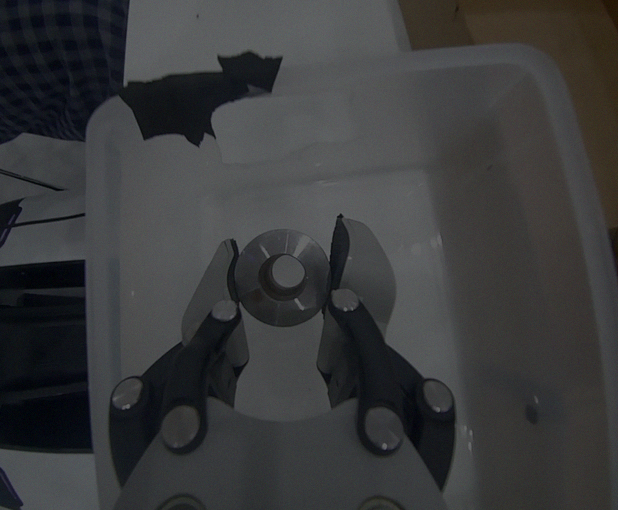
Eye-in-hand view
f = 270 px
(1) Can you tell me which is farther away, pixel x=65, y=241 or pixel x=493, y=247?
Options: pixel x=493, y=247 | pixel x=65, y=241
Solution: pixel x=65, y=241
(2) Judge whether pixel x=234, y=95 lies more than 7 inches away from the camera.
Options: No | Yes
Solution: No
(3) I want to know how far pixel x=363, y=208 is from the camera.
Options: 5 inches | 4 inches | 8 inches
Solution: 8 inches
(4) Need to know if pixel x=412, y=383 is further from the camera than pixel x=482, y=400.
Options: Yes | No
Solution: No
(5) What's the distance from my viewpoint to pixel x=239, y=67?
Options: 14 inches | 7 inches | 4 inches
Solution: 4 inches
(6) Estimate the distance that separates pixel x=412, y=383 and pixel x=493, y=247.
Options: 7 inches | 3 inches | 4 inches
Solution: 4 inches
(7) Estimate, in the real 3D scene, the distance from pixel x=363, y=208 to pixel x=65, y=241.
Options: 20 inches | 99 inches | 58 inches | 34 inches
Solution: 20 inches
